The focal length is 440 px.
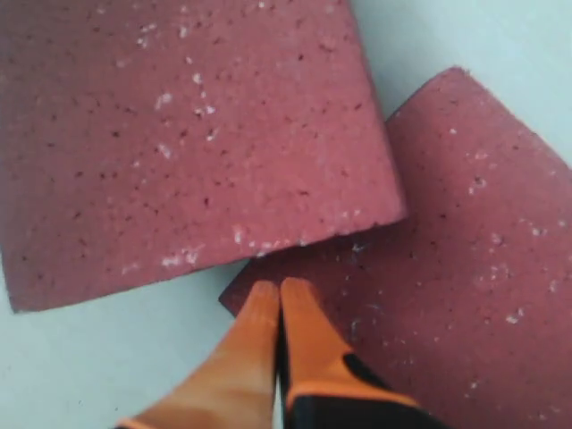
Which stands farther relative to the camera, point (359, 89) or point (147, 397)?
point (147, 397)

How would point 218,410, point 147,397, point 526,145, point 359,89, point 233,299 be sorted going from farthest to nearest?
point 147,397 → point 233,299 → point 526,145 → point 359,89 → point 218,410

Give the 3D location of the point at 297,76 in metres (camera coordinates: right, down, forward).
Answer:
(0.003, -0.028, 0.104)

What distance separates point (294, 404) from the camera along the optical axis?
65 millimetres

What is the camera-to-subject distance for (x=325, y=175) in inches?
4.07

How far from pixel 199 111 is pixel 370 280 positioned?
89mm

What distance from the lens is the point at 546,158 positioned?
145 mm

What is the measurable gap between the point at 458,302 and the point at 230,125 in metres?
0.10

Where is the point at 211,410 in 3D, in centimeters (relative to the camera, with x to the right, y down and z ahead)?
(-1.0, 3.0, 6.2)

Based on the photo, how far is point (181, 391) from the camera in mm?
68

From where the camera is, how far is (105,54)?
114 mm

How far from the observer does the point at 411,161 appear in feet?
0.50

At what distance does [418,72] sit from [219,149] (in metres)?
0.10

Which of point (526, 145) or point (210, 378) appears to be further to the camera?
point (526, 145)

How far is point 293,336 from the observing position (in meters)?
0.09

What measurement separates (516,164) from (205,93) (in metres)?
0.10

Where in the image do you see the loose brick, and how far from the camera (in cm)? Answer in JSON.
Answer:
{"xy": [178, 134], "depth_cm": 11.1}

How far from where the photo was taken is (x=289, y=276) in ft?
0.55
